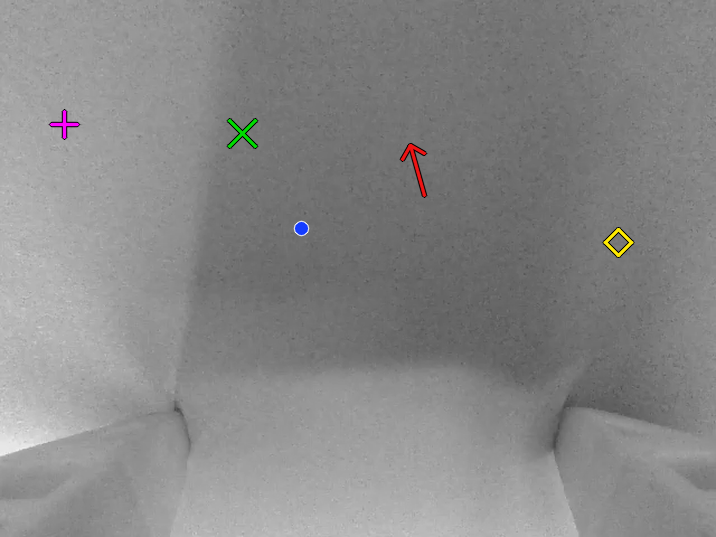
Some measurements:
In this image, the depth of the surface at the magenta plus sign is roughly 64 millimeters.
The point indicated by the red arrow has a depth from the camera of 65 millimeters.
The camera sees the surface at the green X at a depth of 65 millimeters.
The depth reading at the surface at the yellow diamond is 72 millimeters.
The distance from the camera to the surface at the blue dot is 71 millimeters.
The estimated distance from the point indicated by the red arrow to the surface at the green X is 25 millimeters.
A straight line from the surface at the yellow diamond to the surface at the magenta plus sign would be 88 millimeters long.
